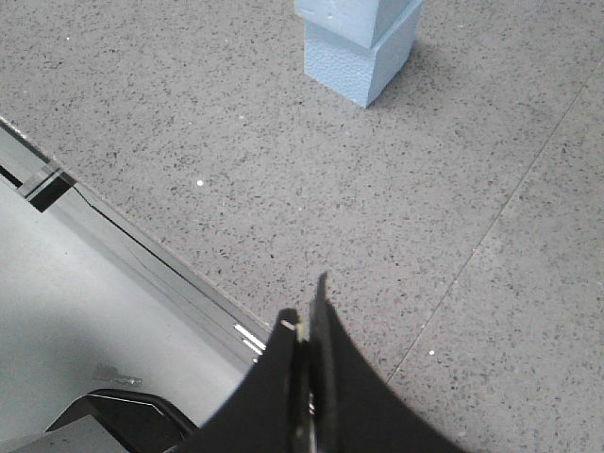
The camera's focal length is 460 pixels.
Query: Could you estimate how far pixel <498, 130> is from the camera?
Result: Approximately 34.8 centimetres
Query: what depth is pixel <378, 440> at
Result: Approximately 6.3 centimetres
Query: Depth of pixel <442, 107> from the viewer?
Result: Approximately 35.8 centimetres
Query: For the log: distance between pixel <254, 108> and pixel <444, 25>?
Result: Approximately 18.0 centimetres
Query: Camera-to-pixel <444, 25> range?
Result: Approximately 39.6 centimetres
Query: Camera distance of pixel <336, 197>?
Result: Approximately 32.3 centimetres
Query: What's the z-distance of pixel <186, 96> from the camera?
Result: Approximately 36.1 centimetres
